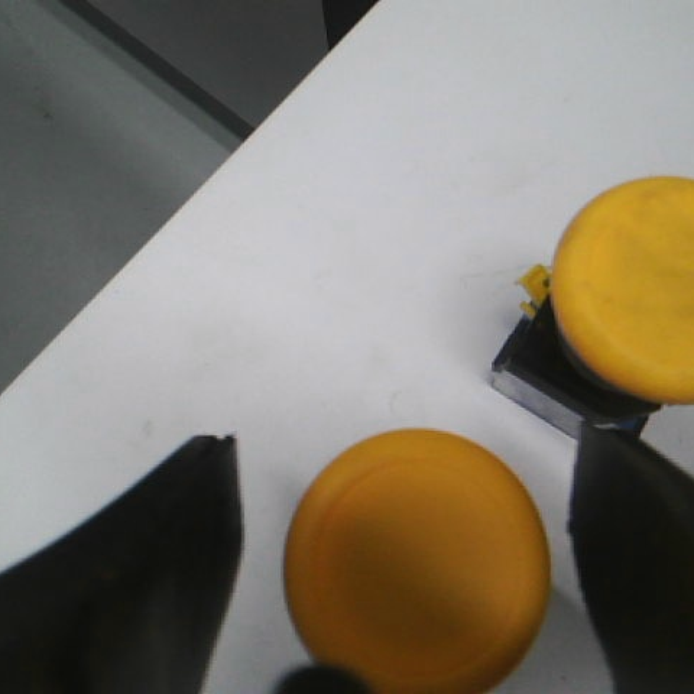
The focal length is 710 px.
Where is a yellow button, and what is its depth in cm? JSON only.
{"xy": [417, 570], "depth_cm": 10.0}
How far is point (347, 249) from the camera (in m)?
0.20
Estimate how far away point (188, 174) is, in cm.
102.2
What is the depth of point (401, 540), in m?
0.10
